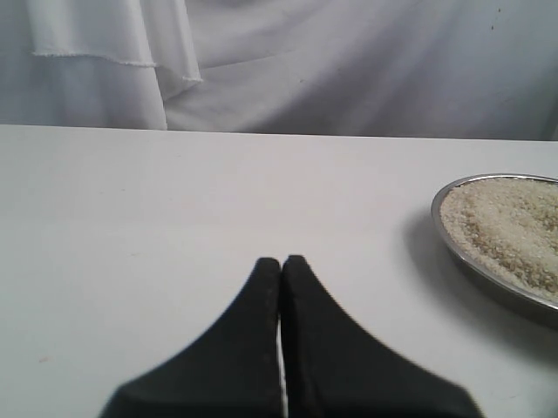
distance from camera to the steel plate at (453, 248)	36.3 centimeters.
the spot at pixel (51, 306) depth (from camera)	36.6 centimeters.
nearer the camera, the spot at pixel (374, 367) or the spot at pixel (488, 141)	The spot at pixel (374, 367).
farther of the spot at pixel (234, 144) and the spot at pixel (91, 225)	The spot at pixel (234, 144).
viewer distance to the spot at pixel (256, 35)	82.6 centimeters.
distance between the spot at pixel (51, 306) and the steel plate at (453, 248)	34.3 centimeters.
